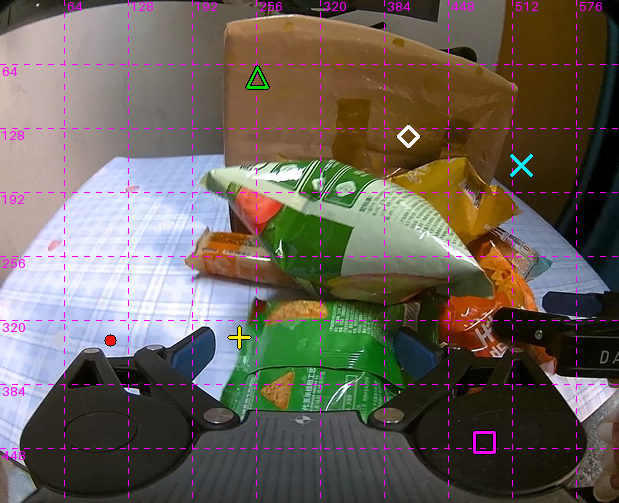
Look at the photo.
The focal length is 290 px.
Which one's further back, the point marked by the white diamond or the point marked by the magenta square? Probably the point marked by the white diamond.
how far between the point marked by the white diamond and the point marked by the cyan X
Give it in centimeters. ~59.5 cm
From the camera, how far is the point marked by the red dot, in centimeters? 19.7 cm.
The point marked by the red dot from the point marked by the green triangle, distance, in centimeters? Around 25.5 cm, point to point.
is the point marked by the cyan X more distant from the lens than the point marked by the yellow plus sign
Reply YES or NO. YES
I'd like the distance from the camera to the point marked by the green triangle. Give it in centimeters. Close to 19.8 cm.
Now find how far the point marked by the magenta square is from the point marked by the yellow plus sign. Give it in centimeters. Around 20.0 cm, point to point.
